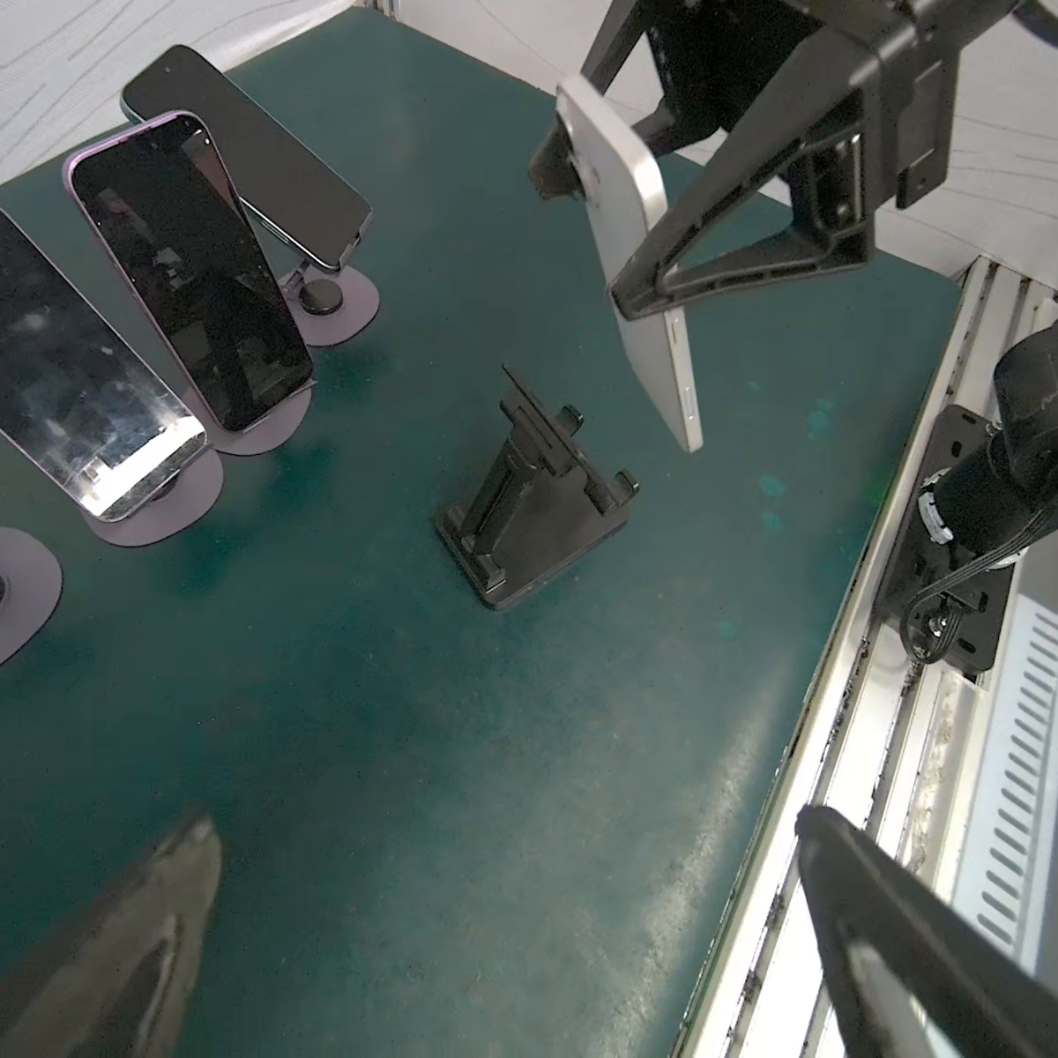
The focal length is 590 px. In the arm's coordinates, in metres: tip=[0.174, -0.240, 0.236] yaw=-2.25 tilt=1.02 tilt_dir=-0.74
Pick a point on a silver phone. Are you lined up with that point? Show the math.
Silver phone: at (622, 174)
Where the gripper would land if lowered vertically: (458, 884)
Offset right in the image ≈ 0.038 m
Offset up in the image ≈ 0.165 m
Image right, in the arm's axes = (cos(yaw), sin(yaw)) = (cos(-2.25), sin(-2.25)) = (-0.628, -0.778)
Image up, in the arm's axes = (-sin(yaw), cos(yaw)) = (0.778, -0.628)
Move = offset right × image right + offset up × image up = 0.038 × (-0.628, -0.778) + 0.165 × (0.778, -0.628) = (0.105, -0.133) m
New position = tip + move = (0.174, -0.240) + (0.105, -0.133) = (0.279, -0.373) m
Distance to move = √(0.105² + (-0.133)²) = 0.169 m
Lined up (within 0.02 m)? 0.169 ≥ 0.02, so no
